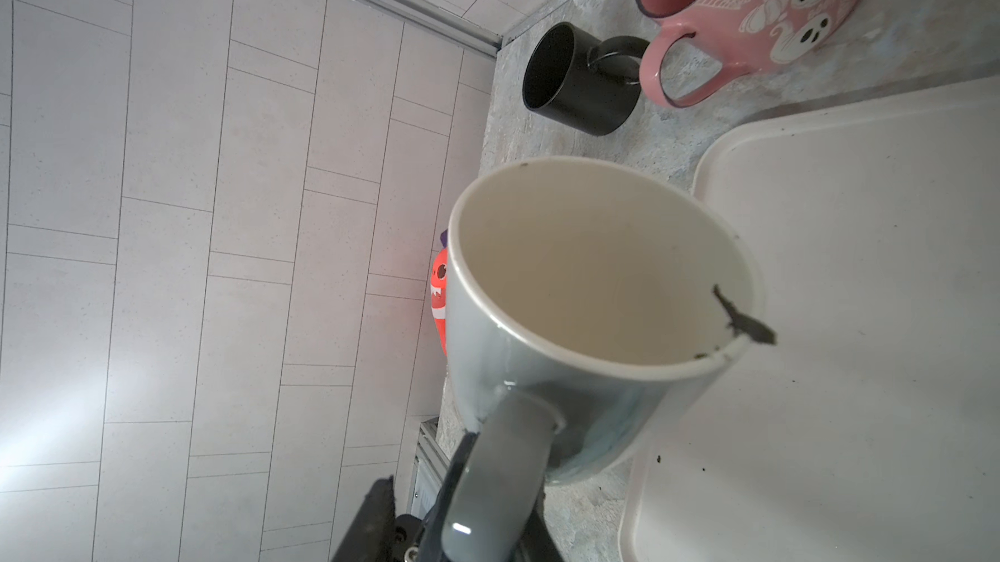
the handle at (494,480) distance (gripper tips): 3.5 cm
